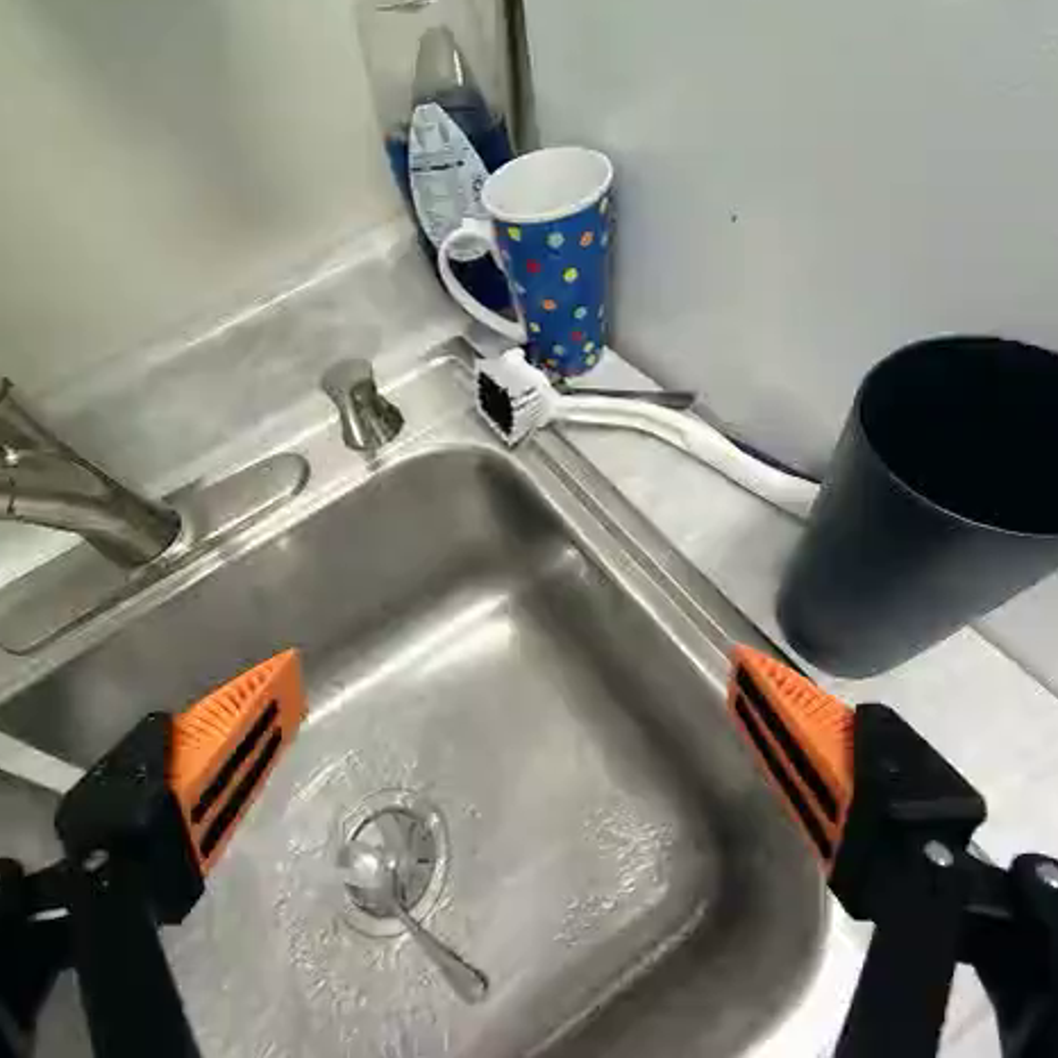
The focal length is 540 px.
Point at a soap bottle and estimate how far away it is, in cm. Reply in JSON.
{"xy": [437, 71], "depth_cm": 33.8}
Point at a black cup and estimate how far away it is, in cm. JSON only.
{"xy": [993, 457], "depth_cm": 21.5}
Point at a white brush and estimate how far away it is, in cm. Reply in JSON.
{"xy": [518, 398], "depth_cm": 38.9}
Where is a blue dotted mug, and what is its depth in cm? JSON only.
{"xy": [543, 228], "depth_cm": 34.0}
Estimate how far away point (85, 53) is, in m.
0.302
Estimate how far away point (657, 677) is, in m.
0.375
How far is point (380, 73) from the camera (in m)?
0.343
